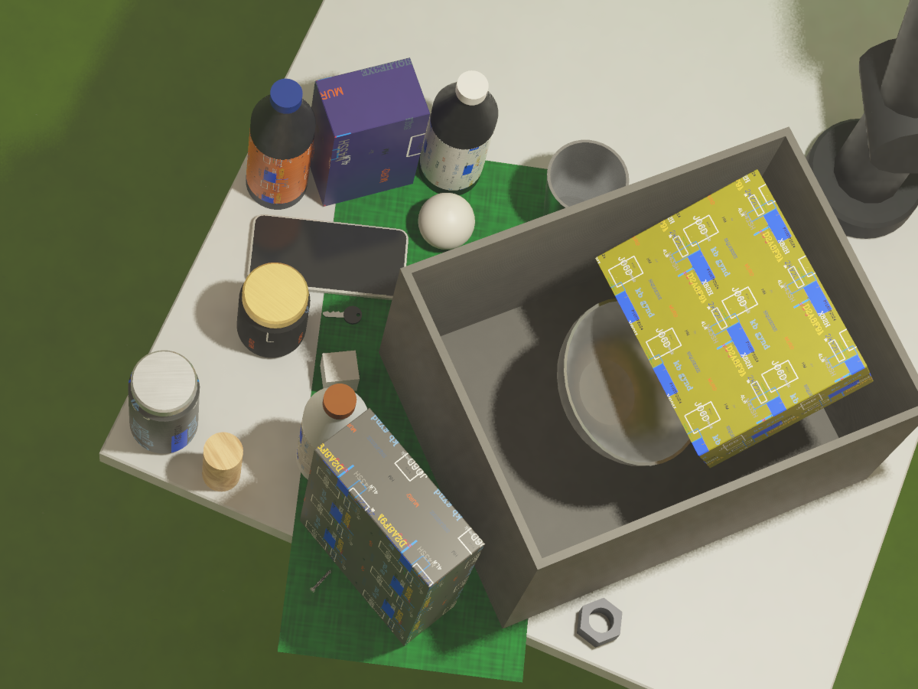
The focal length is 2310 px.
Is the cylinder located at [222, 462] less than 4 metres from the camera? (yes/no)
Yes
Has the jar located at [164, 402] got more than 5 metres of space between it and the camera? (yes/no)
No
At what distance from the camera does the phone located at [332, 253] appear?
2.30 metres
